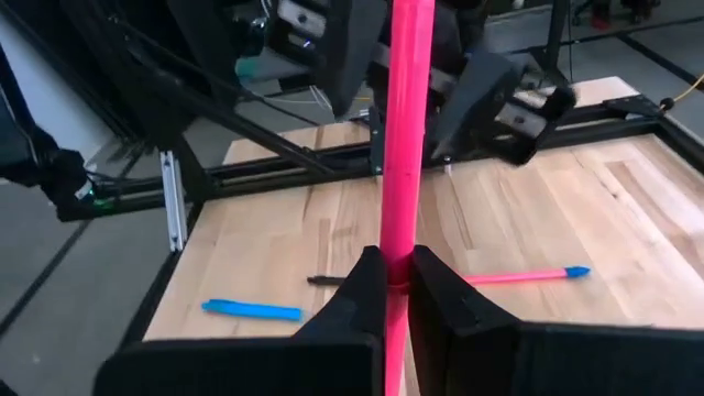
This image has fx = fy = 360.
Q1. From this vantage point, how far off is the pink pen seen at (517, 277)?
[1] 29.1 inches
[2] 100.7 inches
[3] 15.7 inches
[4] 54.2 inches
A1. [3]

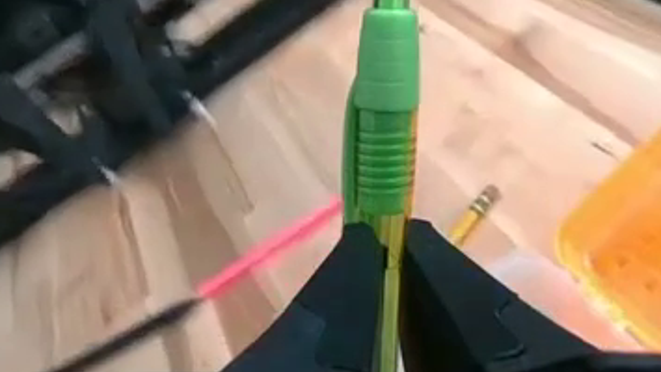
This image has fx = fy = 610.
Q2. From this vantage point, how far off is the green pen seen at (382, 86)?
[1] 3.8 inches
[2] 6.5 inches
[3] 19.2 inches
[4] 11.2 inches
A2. [1]

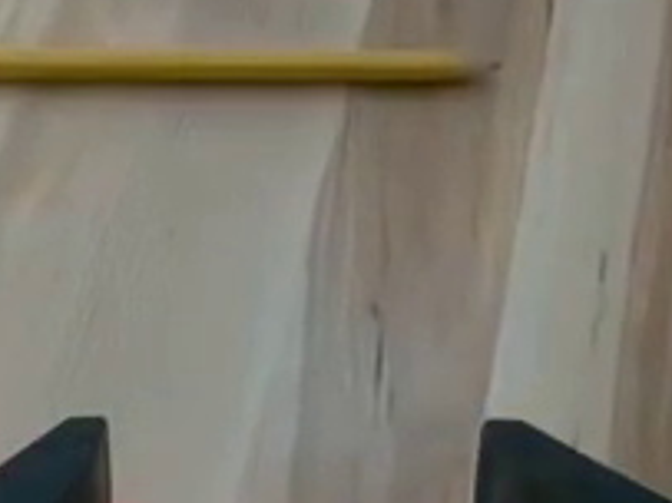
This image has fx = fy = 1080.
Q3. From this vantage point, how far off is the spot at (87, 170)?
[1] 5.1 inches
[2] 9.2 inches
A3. [2]

